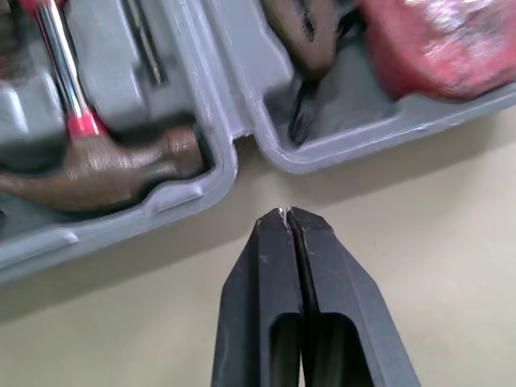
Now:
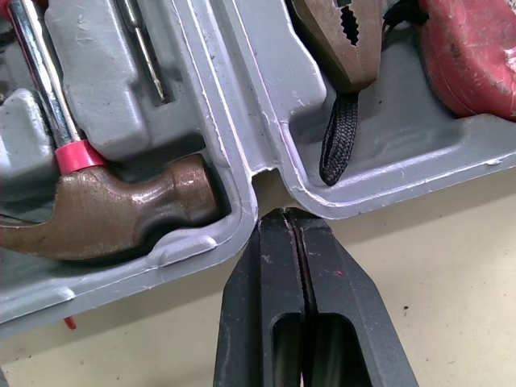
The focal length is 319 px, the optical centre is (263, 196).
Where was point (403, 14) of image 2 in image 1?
moved
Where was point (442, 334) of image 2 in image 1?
hidden
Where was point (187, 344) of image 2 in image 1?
[75, 359]
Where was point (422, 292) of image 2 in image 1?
hidden
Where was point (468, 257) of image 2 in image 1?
hidden
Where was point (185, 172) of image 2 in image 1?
moved
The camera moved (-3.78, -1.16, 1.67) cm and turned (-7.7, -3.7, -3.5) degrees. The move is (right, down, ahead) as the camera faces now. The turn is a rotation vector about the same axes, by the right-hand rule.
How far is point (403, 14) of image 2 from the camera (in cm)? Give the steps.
Same point in image 1: it moved, so can't triangulate
Depth by eye ≈ 9.2 cm
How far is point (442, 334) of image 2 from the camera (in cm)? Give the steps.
Same point in image 1: hidden, so can't triangulate
Depth by eye ≈ 10.7 cm
